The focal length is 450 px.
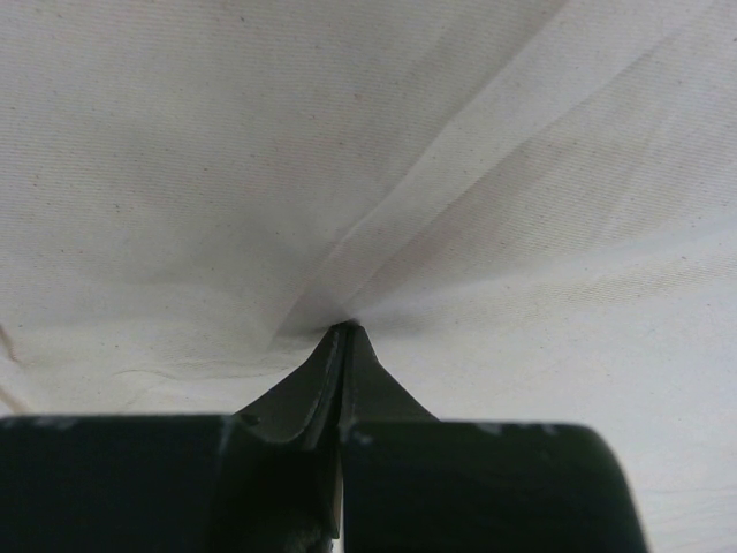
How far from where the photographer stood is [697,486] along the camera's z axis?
11.28 inches

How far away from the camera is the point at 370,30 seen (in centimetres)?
7.9

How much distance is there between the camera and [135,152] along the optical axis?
9.4 cm

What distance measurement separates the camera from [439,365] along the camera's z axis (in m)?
0.165

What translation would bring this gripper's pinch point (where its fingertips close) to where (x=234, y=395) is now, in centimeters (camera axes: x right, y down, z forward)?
(-4.5, 2.6, 2.2)

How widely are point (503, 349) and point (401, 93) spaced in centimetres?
10.2

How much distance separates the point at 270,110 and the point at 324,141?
1.3 cm

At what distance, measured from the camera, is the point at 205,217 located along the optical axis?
0.108m

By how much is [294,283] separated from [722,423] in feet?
0.729

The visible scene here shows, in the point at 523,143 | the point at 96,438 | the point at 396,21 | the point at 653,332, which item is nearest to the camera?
the point at 96,438

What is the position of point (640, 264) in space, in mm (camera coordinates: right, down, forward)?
(80, -5, 130)

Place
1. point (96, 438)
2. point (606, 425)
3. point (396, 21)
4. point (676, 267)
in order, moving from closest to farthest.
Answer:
point (96, 438)
point (396, 21)
point (676, 267)
point (606, 425)

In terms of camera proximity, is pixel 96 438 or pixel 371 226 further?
pixel 371 226

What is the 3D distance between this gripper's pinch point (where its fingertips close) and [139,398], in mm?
86

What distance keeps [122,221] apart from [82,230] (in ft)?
0.036

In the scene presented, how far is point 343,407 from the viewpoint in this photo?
3.27 inches

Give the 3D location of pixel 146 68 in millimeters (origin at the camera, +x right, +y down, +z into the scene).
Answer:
(-40, -39, 82)

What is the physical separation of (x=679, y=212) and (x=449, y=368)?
0.286 feet

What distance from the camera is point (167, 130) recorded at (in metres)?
0.091

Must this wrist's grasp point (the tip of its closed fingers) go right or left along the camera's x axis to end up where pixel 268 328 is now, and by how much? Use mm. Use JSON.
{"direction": "left", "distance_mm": 26}

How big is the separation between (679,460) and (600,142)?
0.763 feet

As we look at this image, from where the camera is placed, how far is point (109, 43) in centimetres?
7.8

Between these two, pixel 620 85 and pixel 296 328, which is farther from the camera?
pixel 296 328

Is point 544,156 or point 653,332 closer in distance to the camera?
point 544,156

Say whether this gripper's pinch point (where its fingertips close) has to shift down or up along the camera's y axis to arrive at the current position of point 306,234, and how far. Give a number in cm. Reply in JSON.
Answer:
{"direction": "up", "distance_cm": 2.9}

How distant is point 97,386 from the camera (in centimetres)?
16.0

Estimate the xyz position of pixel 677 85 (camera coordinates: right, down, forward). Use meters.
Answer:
(0.063, -0.039, 0.090)
